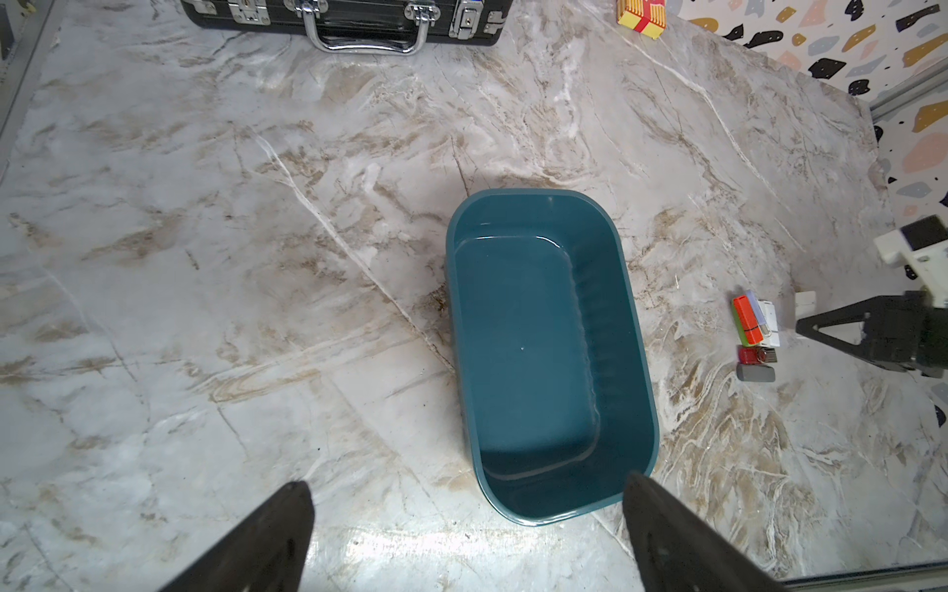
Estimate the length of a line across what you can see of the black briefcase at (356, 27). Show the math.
Actual size ≈ 27.5 cm
Edge pixels: (206, 27), (502, 27)
Size in the image = 502 − 206 = 296 px
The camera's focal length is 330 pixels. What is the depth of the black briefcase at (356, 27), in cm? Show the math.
Depth = focal length × actual size ÷ size in the image = 330 × 27.5 ÷ 296 = 30.7 cm
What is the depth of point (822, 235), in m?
0.485
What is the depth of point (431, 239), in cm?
31.6
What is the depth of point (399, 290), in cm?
29.9
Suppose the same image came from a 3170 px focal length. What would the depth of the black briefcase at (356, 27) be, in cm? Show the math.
Depth = focal length × actual size ÷ size in the image = 3170 × 27.5 ÷ 296 = 294.5 cm
